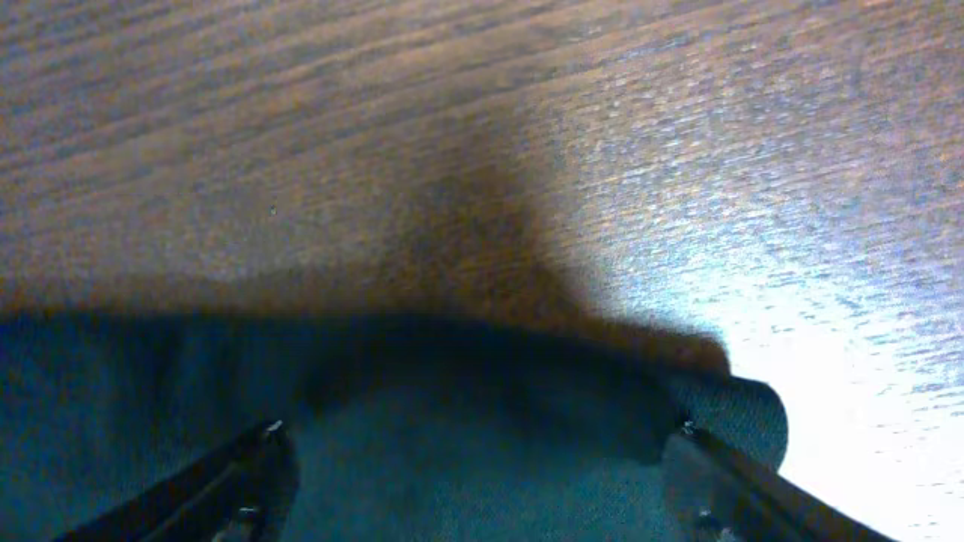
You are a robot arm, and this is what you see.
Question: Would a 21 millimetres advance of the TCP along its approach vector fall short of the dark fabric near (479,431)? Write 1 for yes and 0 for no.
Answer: 0

